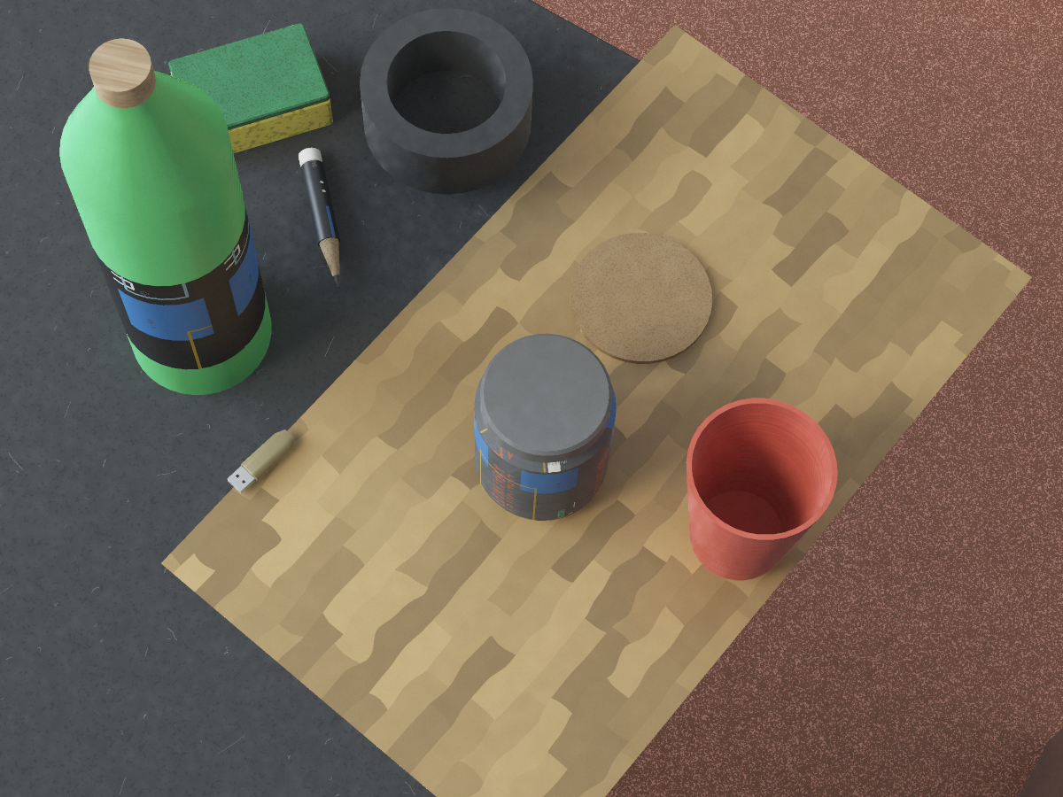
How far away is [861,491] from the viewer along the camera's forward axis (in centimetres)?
208.1

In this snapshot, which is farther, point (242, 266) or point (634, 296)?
point (634, 296)

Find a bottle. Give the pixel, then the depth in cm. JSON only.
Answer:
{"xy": [167, 221], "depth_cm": 104.5}

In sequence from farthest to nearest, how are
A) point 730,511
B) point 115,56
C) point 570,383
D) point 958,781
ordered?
point 958,781 > point 730,511 > point 570,383 > point 115,56

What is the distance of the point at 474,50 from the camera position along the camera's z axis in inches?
51.79

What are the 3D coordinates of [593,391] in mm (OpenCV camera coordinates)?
(35, -4, 1141)

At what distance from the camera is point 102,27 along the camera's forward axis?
4.441 feet

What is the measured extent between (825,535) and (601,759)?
93.1 centimetres

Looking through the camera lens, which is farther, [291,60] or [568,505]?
[291,60]

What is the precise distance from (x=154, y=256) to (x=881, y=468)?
117.0cm

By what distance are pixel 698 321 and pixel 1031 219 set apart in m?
1.042

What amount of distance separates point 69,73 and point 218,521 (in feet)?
1.093

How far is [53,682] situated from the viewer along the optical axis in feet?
3.876

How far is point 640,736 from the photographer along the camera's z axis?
3.859 ft

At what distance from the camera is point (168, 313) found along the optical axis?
1.143 m

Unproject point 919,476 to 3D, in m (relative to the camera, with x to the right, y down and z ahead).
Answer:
(0.401, 0.081, 2.089)

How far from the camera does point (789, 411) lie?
1.135 metres

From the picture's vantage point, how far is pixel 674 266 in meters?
1.289
